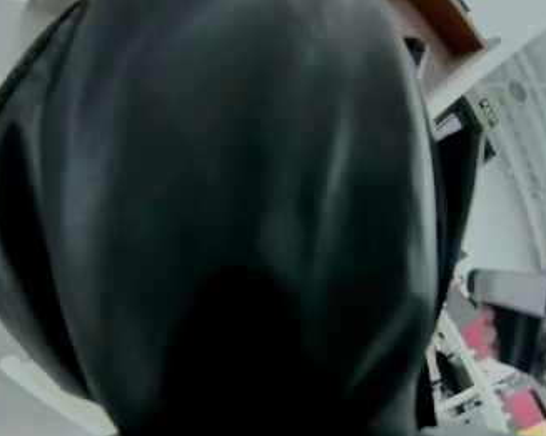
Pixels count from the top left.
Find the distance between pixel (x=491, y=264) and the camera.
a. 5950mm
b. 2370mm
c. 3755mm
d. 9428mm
c
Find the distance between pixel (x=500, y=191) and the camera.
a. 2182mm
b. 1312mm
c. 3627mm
c
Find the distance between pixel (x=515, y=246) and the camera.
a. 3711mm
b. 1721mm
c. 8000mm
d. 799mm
a
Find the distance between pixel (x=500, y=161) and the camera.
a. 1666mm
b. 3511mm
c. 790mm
b
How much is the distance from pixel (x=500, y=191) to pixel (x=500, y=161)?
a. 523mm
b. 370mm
a
